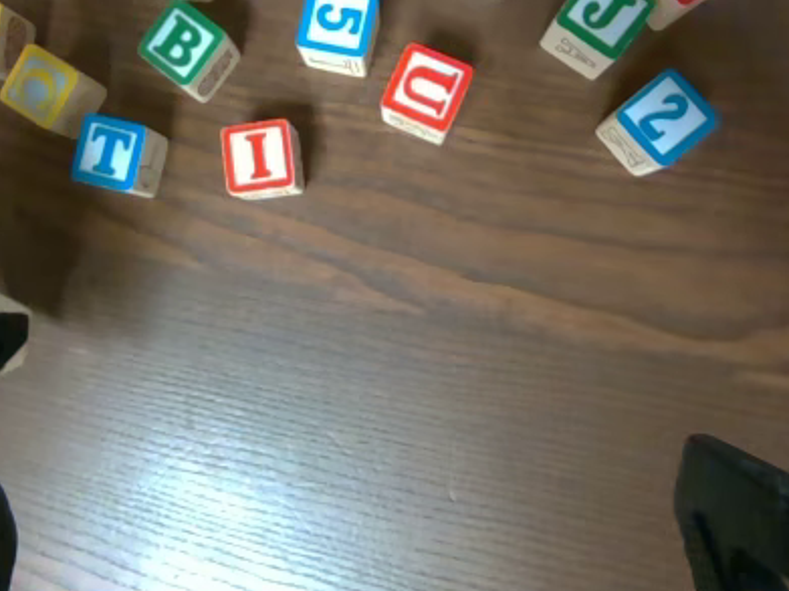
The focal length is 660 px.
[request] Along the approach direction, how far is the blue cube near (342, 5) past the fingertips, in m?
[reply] ~0.226 m
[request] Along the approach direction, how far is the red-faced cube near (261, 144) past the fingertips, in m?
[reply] ~0.206 m
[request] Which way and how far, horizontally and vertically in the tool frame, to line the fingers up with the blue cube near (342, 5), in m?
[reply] 0.008 m right / 0.059 m up
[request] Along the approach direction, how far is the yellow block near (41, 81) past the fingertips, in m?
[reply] ~0.229 m
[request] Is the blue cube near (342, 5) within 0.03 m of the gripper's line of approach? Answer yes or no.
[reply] no
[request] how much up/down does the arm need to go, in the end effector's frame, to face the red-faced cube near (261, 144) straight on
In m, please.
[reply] 0.004 m up
